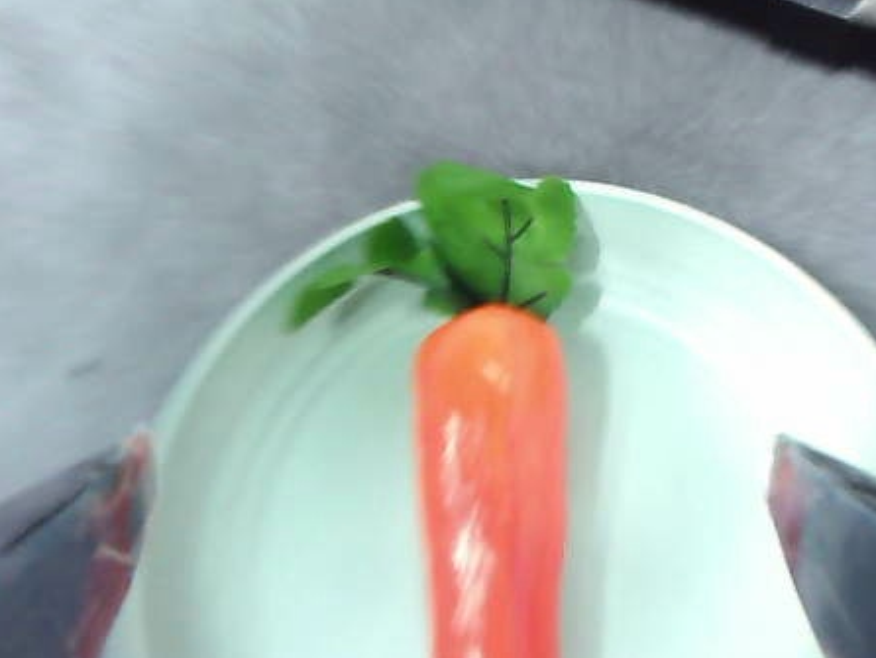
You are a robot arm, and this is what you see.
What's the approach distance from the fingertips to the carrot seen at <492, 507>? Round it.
6 cm.
